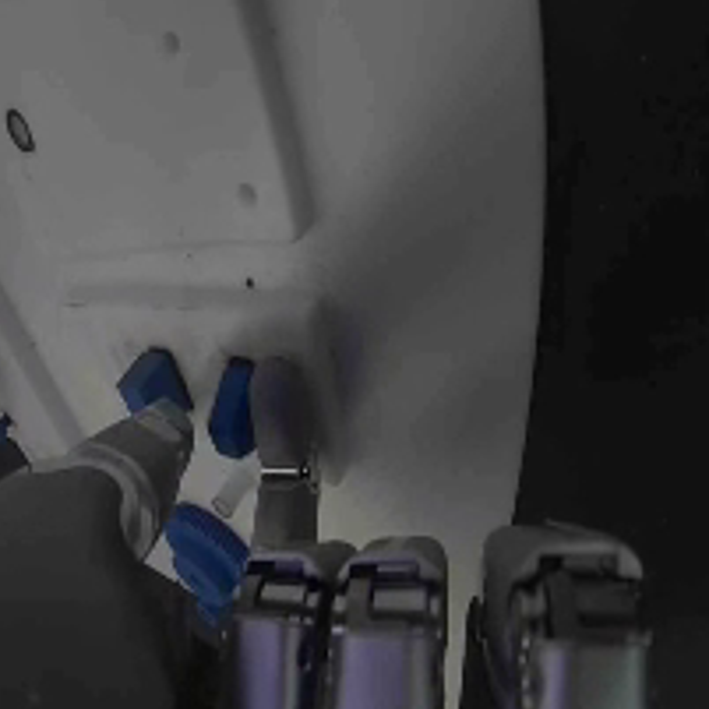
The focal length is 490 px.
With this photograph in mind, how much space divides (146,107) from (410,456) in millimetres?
100

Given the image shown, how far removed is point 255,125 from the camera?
0.306 feet

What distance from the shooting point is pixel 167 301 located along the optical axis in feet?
0.451

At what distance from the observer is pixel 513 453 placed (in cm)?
12.1

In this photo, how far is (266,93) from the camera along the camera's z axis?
9.0 centimetres

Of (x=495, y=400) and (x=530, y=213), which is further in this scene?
(x=495, y=400)

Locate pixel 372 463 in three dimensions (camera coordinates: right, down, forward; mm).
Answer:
(6, 26, 147)

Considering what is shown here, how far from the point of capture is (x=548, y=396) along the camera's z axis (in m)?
0.114

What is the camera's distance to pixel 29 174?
128mm

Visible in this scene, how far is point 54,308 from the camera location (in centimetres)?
18.2

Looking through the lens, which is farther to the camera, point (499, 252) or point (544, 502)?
point (544, 502)

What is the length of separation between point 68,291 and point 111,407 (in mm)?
54

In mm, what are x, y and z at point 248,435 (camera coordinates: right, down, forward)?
(-30, 18, 134)

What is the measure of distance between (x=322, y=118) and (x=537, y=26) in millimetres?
44

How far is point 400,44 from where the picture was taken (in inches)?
3.32

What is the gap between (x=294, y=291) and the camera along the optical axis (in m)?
0.124

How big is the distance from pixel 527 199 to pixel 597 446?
2.08 inches

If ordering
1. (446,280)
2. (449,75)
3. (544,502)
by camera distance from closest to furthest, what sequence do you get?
(449,75) → (446,280) → (544,502)

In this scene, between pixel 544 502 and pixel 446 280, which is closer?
pixel 446 280

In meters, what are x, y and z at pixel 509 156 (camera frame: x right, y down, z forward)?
(0.029, -0.029, 0.088)

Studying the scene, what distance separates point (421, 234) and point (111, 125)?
7.6 cm

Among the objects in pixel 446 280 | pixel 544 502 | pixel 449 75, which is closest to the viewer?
pixel 449 75

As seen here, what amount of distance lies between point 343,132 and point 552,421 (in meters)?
0.071
